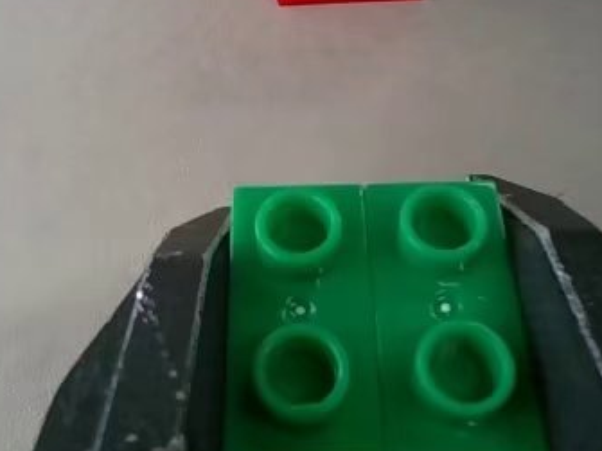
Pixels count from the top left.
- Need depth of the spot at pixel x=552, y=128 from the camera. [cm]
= 12.1
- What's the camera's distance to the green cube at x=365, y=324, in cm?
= 7.9
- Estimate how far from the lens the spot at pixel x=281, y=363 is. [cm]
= 7.8
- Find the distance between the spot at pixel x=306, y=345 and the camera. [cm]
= 7.8
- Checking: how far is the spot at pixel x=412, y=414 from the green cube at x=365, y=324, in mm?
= 11
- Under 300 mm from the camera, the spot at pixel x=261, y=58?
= Yes.
